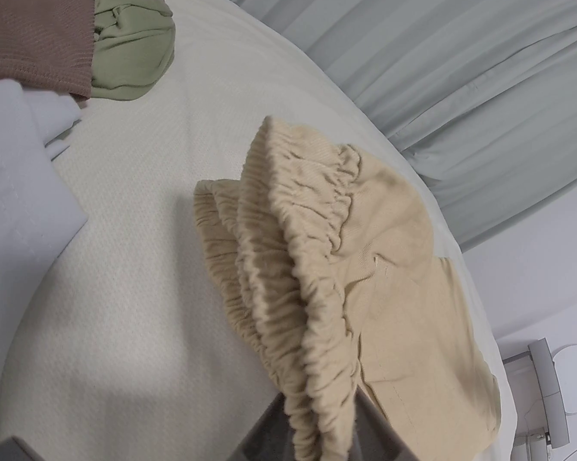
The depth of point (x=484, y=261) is 1515 millimeters.
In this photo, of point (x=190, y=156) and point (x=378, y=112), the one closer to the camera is point (x=190, y=156).
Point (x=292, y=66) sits 471 millimeters from the camera.
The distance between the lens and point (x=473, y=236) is 1600 millimeters.
